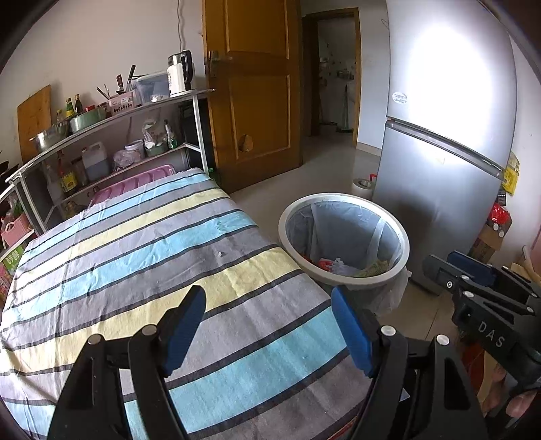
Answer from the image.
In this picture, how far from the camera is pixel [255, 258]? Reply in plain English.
25 cm.

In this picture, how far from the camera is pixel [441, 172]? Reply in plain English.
48 cm.

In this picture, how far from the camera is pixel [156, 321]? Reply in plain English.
18 cm.

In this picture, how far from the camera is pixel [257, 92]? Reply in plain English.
114 cm.

